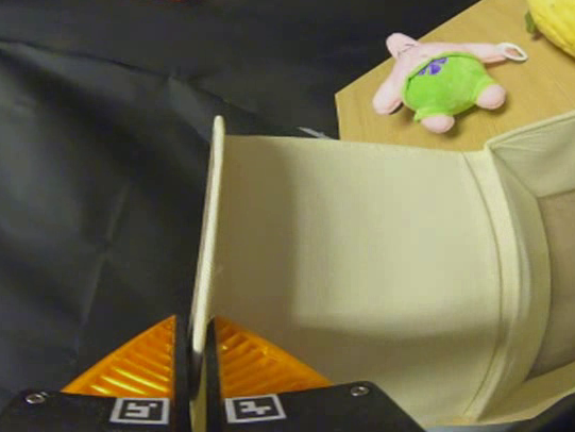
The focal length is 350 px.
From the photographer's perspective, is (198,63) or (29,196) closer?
(29,196)

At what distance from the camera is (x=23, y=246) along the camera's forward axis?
1.926ft

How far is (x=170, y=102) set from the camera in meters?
0.849

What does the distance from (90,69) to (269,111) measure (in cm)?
52.2

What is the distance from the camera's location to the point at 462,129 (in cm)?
42.8

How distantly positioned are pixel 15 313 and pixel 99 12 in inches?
32.34

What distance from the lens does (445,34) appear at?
493 millimetres

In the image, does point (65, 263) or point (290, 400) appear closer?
point (290, 400)

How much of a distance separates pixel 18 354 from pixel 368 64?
1097 mm

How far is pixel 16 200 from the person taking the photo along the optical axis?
0.598 metres

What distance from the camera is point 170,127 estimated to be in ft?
2.816

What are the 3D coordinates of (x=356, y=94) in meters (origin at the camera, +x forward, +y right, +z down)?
(0.687, 0.158, -0.285)

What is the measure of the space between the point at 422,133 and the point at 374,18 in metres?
0.354

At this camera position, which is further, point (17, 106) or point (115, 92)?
point (115, 92)

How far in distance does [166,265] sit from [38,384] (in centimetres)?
44.7

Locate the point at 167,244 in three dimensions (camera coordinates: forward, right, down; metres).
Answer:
(0.798, -0.285, 0.080)

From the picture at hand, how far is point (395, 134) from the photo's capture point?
1.789 feet

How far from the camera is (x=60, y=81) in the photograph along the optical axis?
711mm

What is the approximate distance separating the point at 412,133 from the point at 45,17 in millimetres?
890

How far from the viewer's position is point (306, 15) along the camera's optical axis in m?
0.633

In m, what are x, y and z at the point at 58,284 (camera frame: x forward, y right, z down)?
(0.613, -0.475, 0.179)
